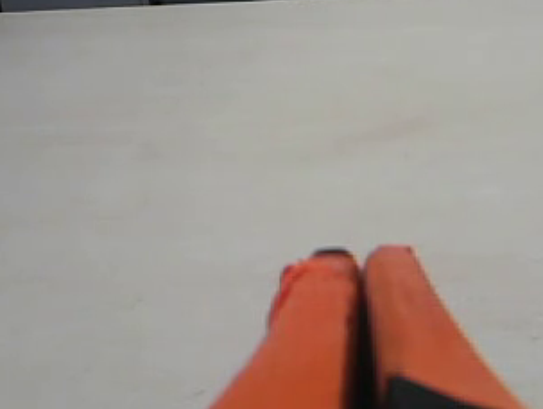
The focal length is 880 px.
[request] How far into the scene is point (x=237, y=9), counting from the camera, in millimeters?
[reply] 717 millimeters
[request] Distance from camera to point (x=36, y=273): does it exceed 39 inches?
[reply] Nope
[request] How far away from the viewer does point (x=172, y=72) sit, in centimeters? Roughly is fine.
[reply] 64 centimeters
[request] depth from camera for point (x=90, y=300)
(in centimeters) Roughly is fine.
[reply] 44 centimeters
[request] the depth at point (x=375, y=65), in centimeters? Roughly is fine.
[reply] 61 centimeters
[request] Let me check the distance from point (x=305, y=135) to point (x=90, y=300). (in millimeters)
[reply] 169 millimeters
